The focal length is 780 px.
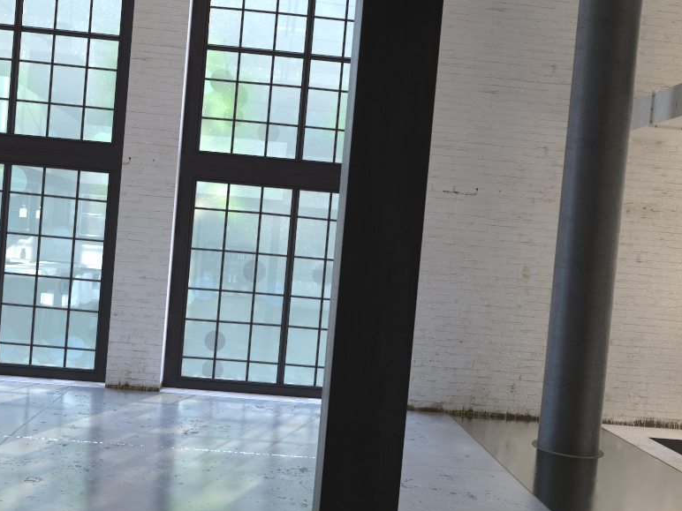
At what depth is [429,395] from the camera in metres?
8.19

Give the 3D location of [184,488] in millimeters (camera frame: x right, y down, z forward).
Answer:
(-1013, 1507, 4996)

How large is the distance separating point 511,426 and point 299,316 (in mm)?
2429

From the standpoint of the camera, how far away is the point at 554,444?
6937mm

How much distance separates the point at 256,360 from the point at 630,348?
3.94 meters

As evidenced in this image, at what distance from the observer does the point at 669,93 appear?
7.17 m

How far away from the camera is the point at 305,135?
8.31 meters

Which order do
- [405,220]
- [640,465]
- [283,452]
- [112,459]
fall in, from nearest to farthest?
1. [405,220]
2. [112,459]
3. [283,452]
4. [640,465]

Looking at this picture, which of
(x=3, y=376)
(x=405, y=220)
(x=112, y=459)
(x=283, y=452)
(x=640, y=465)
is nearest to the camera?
(x=405, y=220)

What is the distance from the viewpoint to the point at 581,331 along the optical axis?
686 centimetres

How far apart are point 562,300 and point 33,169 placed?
5.41m

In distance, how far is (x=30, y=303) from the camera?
8.06 m

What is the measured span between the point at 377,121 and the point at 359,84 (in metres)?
0.08

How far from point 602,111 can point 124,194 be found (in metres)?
4.57

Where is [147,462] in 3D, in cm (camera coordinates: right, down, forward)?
(-137, 147, 546)

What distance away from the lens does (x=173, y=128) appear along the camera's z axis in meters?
7.86

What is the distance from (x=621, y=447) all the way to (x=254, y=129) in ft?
15.6

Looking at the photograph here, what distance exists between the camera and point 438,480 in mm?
5735

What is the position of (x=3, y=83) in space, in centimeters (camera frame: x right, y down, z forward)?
(-351, -179, 799)

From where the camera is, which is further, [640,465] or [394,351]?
[640,465]

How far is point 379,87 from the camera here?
1.55m

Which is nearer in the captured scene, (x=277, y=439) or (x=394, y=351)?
(x=394, y=351)

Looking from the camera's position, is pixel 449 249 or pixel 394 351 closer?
pixel 394 351
